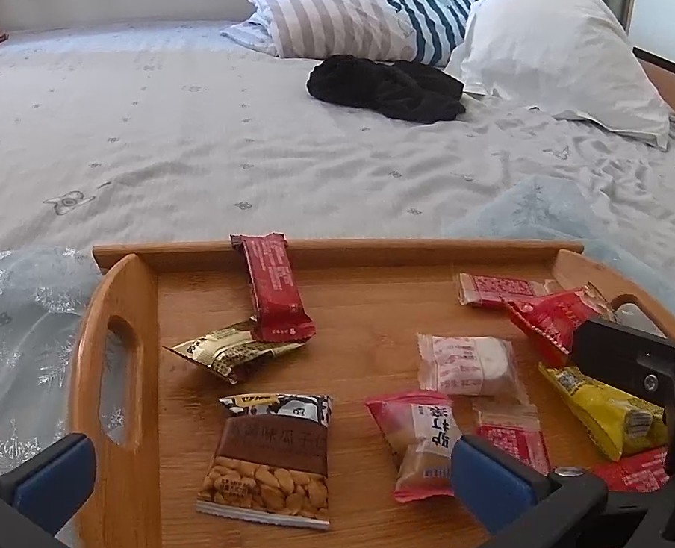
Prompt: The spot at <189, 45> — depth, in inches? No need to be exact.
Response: Around 43 inches.

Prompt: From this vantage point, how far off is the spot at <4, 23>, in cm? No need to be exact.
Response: Somewhere near 127 centimetres.

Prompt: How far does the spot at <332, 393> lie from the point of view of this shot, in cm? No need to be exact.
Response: Maybe 28 centimetres.

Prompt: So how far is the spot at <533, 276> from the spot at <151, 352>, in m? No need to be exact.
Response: I'd say 0.28 metres.

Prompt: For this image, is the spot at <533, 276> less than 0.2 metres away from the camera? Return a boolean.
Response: false

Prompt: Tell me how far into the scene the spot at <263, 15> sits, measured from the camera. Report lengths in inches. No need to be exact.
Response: Roughly 44 inches from the viewpoint.

